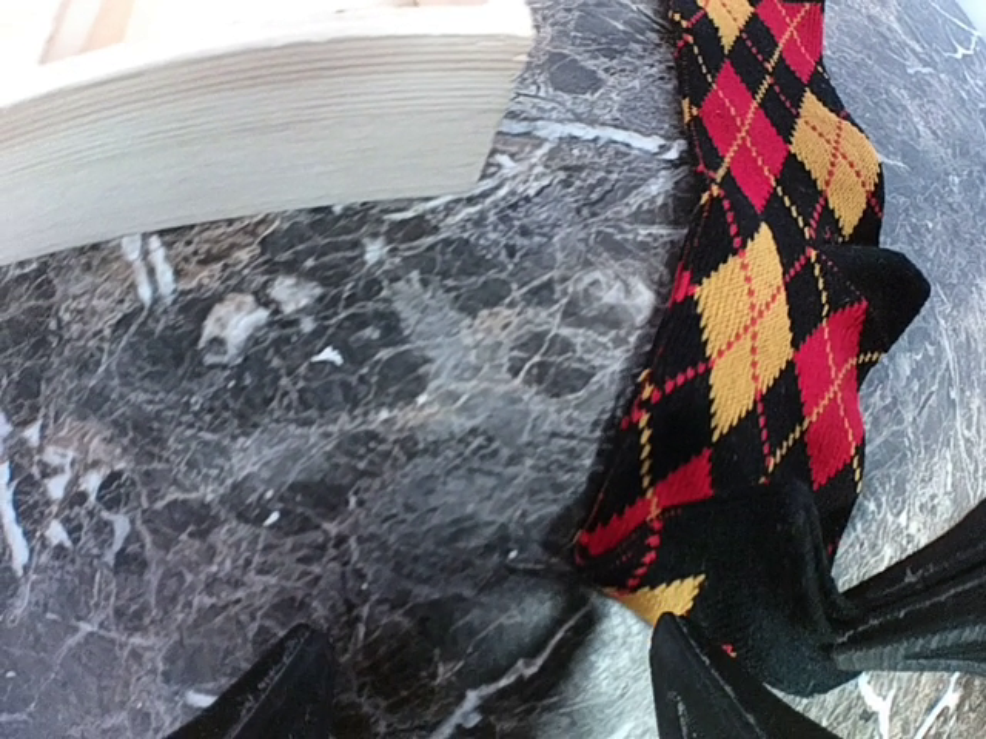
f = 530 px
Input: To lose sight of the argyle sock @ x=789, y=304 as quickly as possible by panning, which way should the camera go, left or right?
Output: Left.
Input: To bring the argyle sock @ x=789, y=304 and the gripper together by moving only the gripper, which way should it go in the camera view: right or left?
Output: Right.
